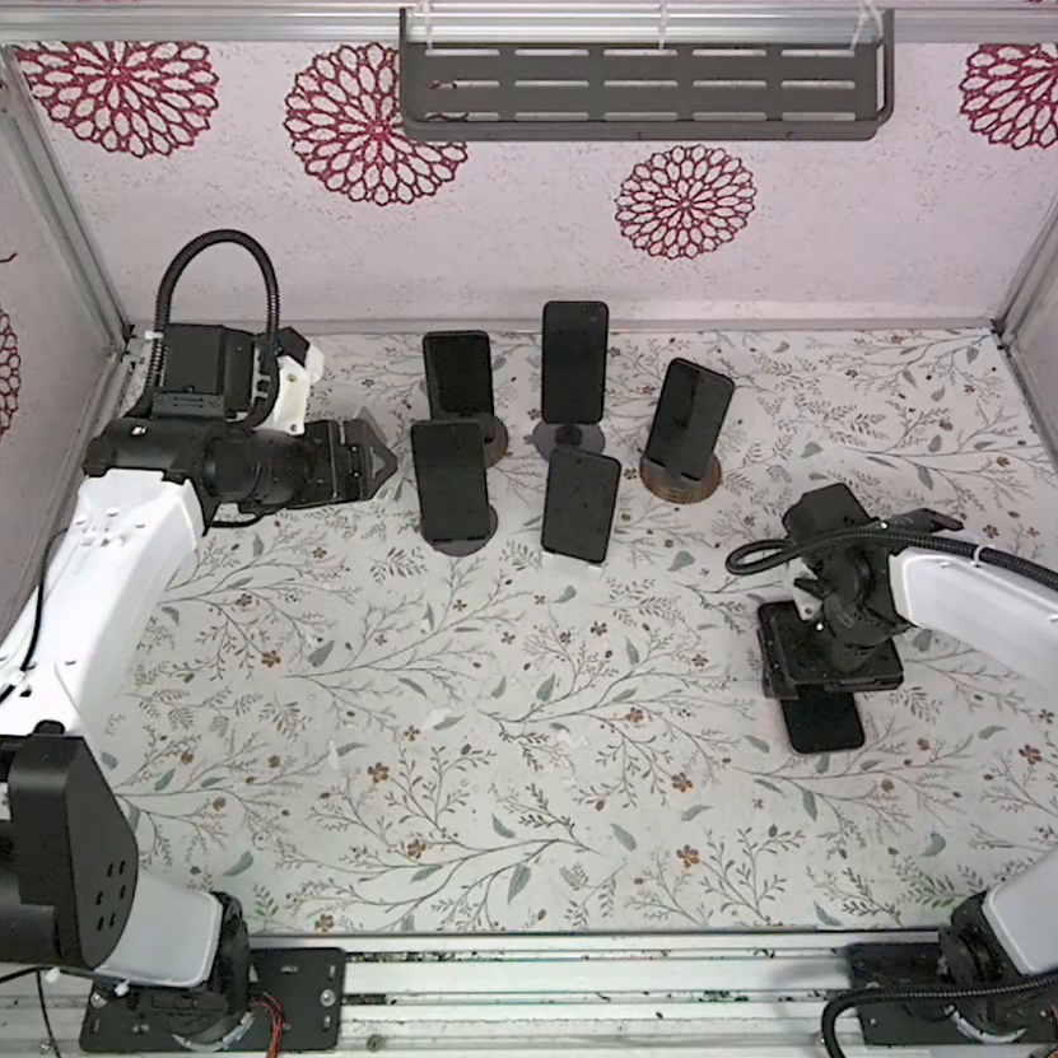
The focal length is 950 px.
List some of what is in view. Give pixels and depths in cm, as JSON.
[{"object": "grey round stand", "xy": [582, 436], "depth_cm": 112.1}, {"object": "black phone", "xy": [576, 344], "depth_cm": 102.1}]
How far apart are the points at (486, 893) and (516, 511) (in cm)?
39.2
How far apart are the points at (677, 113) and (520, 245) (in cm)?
29.9
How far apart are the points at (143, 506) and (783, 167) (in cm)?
84.6
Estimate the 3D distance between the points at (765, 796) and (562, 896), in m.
0.20
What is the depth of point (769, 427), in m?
1.14
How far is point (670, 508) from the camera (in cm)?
106.1
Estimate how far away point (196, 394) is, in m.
0.65
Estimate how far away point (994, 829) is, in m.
0.84
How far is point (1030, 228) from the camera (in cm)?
117.6
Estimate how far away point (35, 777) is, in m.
0.42
